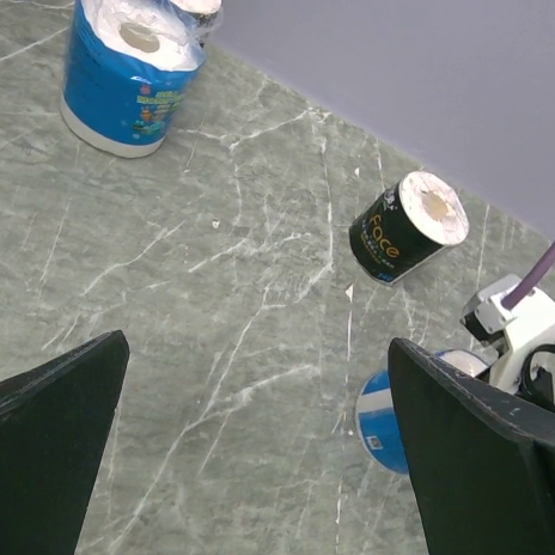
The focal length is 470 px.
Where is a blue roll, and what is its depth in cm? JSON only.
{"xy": [135, 59], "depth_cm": 38.2}
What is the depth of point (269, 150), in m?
0.583
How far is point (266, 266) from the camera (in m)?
0.508
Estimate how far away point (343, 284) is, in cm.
55.3
